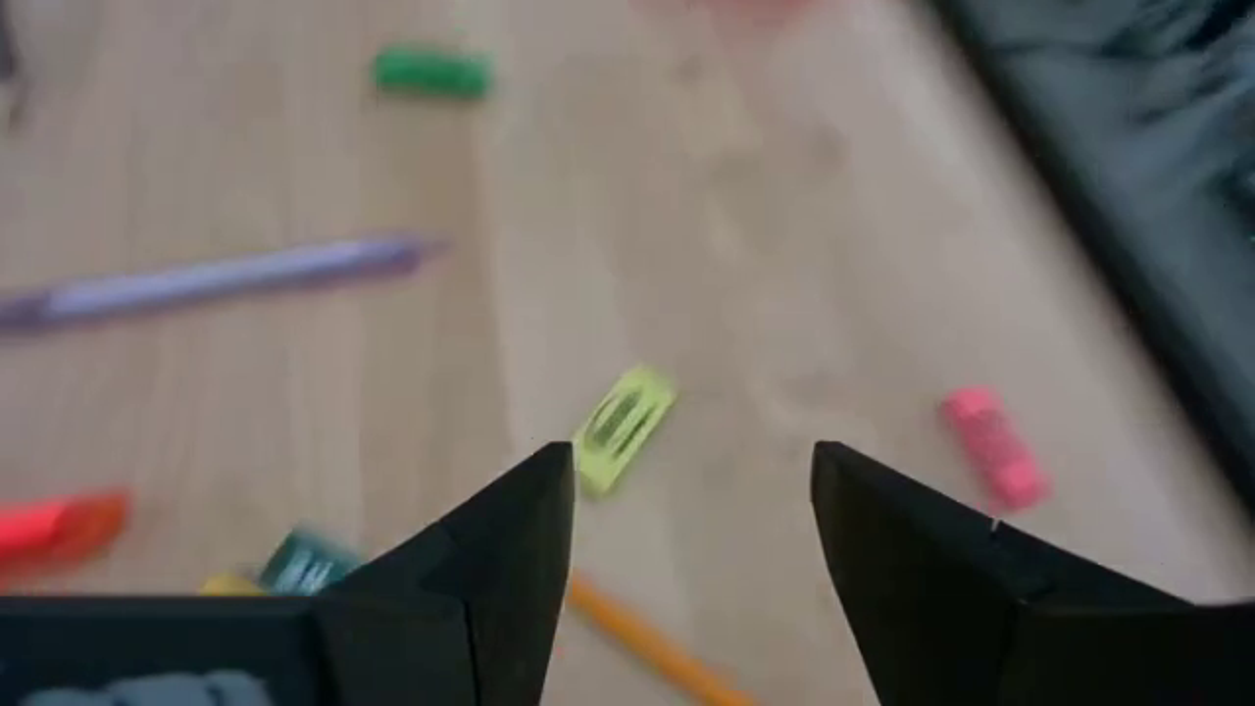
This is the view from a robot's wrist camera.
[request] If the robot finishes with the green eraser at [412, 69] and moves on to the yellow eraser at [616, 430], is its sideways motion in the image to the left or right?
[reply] right
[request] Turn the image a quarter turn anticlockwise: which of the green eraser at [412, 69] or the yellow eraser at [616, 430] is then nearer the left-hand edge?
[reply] the green eraser
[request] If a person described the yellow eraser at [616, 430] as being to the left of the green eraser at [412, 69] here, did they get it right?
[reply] no
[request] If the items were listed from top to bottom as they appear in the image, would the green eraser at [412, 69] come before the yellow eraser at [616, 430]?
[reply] yes
